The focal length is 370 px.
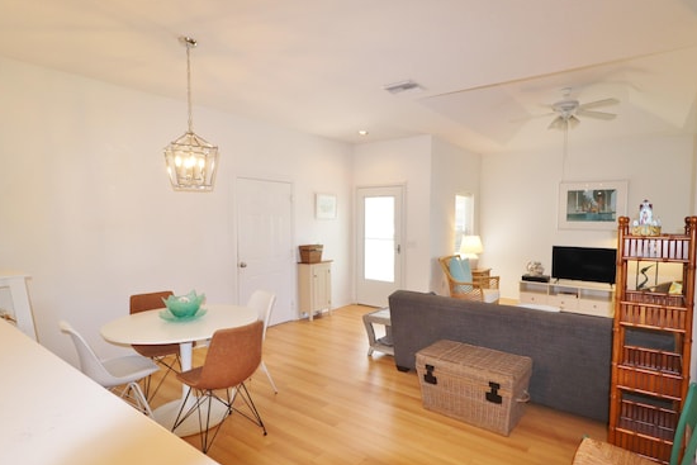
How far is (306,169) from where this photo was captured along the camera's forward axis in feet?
18.3

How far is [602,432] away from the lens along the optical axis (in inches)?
97.2

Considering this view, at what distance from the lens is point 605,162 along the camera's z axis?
578cm

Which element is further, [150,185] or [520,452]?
[150,185]

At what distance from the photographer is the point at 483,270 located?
645 centimetres

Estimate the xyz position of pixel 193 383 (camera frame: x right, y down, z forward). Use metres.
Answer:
(-0.96, 0.94, 2.37)

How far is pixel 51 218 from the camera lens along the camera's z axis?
3.39 m

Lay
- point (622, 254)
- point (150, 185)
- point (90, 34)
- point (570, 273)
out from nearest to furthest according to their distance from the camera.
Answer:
point (622, 254) < point (90, 34) < point (150, 185) < point (570, 273)

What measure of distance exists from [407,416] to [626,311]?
1.65 meters

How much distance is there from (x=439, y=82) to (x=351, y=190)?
10.1 feet

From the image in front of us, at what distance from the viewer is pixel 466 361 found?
8.71ft

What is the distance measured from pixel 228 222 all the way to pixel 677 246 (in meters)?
4.24

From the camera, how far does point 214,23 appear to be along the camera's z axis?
2.53 m

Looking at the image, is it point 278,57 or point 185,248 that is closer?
point 278,57

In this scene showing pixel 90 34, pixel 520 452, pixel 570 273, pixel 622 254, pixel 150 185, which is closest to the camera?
pixel 622 254

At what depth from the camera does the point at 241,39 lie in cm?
275

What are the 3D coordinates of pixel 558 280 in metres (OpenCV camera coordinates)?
(3.47, 0.80, 5.95)

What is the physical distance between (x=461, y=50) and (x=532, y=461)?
285cm

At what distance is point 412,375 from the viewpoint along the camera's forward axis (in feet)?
11.3

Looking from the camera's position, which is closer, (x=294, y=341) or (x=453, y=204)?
(x=294, y=341)

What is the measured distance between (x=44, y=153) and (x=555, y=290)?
6.38 meters

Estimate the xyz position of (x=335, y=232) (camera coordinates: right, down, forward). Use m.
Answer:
(-0.20, 0.00, 6.09)

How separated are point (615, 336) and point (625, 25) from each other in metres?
2.00
